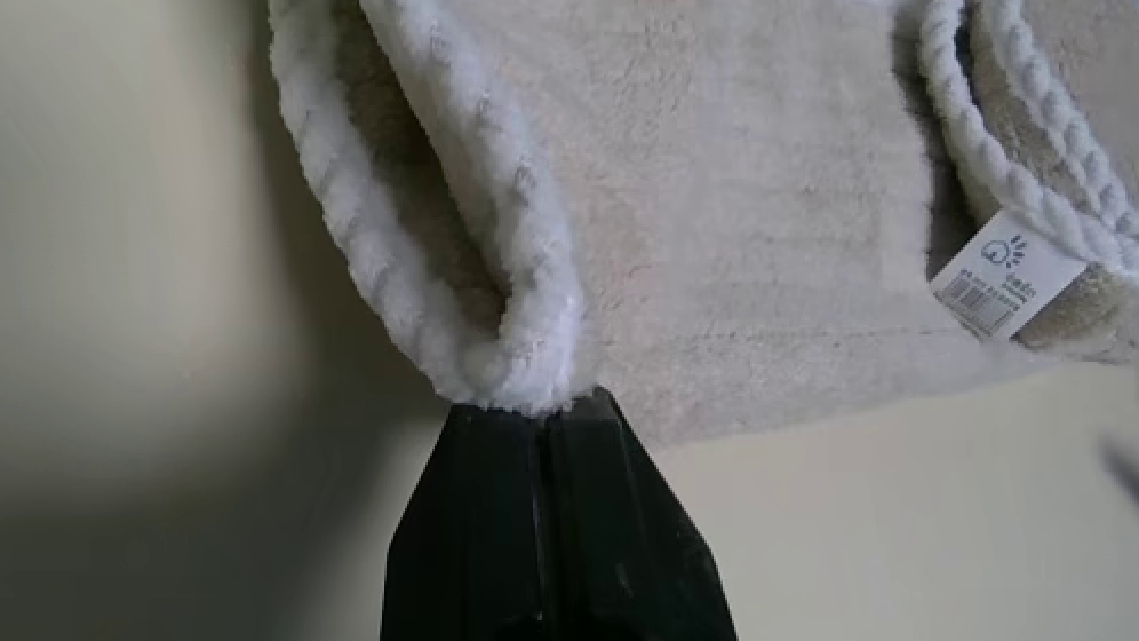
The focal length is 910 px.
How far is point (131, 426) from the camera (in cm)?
12.4
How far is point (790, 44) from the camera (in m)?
0.211
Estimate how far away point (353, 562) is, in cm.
14.3
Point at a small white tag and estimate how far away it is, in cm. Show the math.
Position in the image: (1005, 278)
Opposite edges: (960, 322), (1042, 239)
Size in the image = √((1042 - 960)² + (322 - 239)²) = 117 px
Actual size ≈ 3.1 cm
Depth = focal length · actual size / size in the image = 910 · 3.1 / 117 = 24.1 cm
